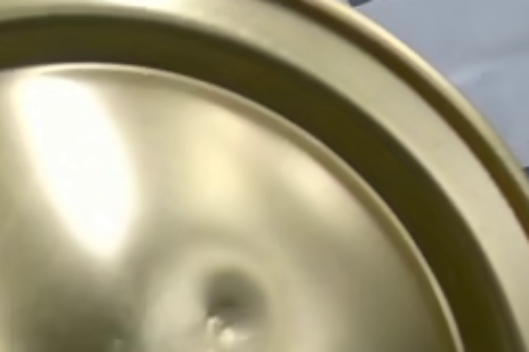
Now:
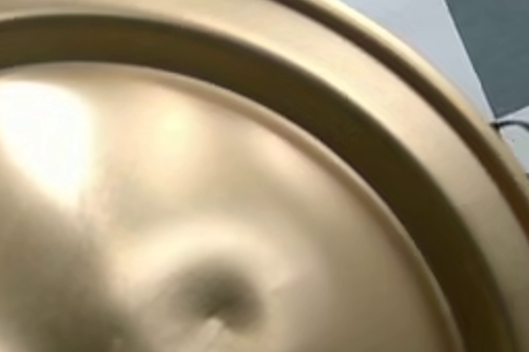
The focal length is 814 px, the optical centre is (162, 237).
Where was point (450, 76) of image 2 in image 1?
out of view
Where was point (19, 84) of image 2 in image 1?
moved
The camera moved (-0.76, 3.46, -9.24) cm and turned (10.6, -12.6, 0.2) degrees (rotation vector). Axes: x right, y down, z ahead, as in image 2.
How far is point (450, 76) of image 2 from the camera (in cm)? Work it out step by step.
Same point in image 1: out of view, so can't triangulate
Depth: about 63.1 cm
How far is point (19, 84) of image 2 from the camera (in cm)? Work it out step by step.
Same point in image 1: it moved, so can't triangulate
Depth: about 15.2 cm
